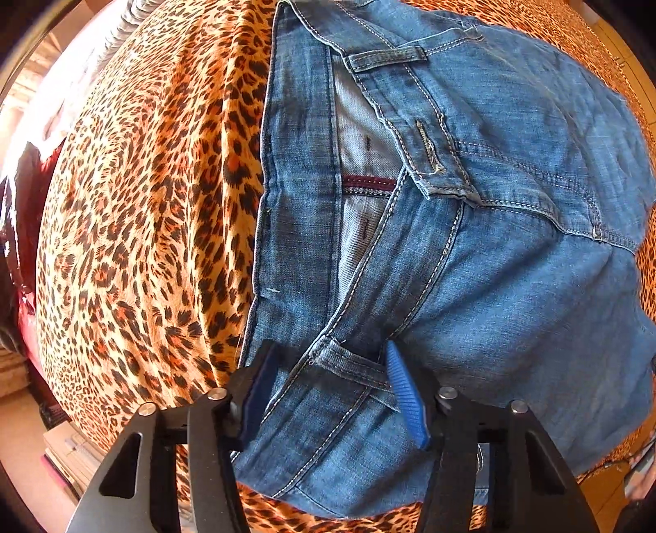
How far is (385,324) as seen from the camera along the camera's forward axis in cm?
9.8

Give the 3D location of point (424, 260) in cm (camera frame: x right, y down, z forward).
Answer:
(3.7, -0.7, 9.3)

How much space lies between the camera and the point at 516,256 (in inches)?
3.33

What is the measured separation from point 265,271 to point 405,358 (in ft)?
0.212

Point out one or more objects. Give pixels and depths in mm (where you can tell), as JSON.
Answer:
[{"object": "jeans", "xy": [471, 254], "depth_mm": 91}, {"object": "leopard-print bedspread", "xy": [135, 229]}]

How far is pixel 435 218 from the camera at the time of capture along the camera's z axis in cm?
9.2

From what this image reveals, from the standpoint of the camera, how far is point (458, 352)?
0.090m

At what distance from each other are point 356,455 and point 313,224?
0.105 metres

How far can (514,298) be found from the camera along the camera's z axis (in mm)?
85

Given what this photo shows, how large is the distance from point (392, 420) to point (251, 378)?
0.063m

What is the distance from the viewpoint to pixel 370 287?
0.095 m

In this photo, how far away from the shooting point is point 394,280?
0.311 feet

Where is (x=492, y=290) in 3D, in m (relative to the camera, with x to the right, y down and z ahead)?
(0.067, 0.004, 0.088)

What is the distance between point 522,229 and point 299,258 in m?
0.098

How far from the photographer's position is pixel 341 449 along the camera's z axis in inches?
3.79
